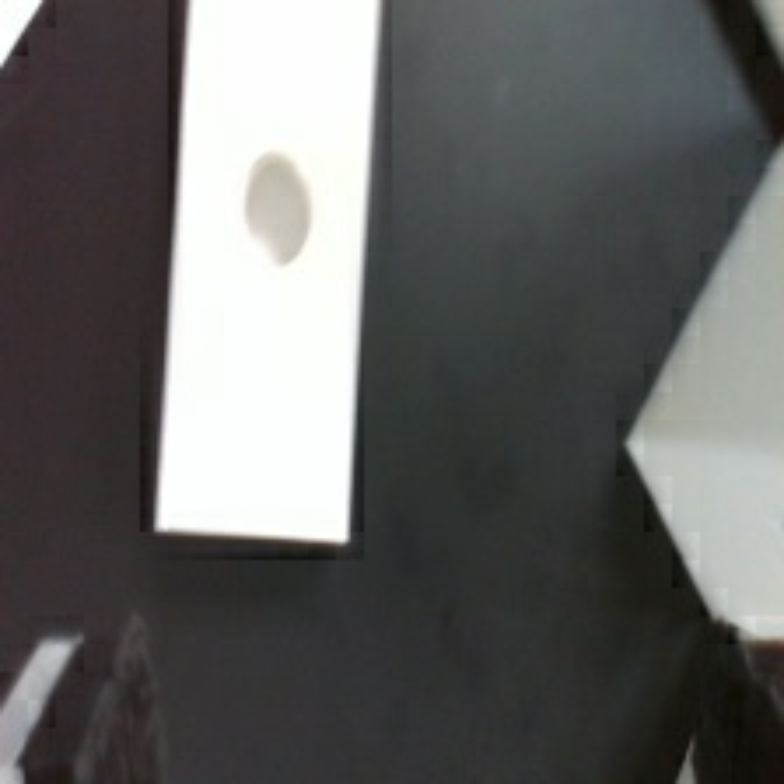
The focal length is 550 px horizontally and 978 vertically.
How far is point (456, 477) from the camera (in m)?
0.218
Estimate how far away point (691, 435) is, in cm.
23.7
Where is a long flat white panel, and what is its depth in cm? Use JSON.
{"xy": [264, 281], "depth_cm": 17.6}
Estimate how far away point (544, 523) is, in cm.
22.4
